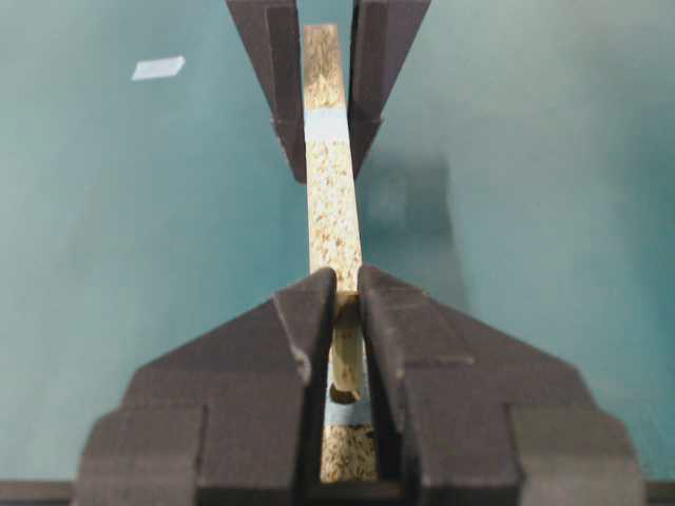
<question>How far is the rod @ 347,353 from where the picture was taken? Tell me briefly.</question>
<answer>The rod @ 347,353 has a depth from the camera of 0.158 m.</answer>
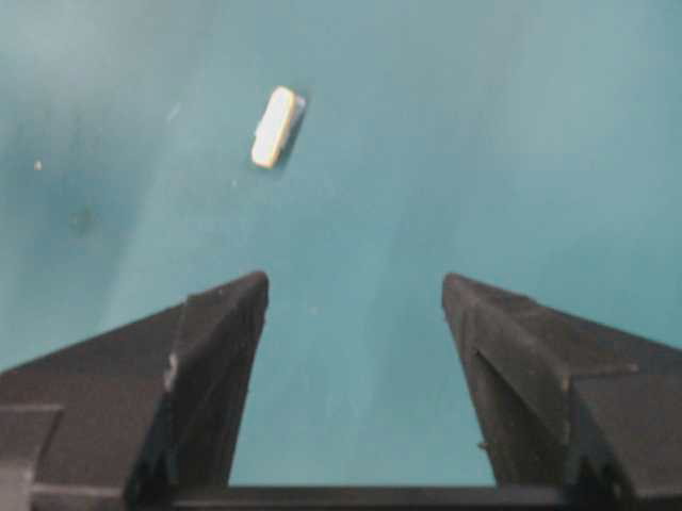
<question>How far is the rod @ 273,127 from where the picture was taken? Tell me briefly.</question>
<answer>The rod @ 273,127 has a depth from the camera of 0.207 m.</answer>
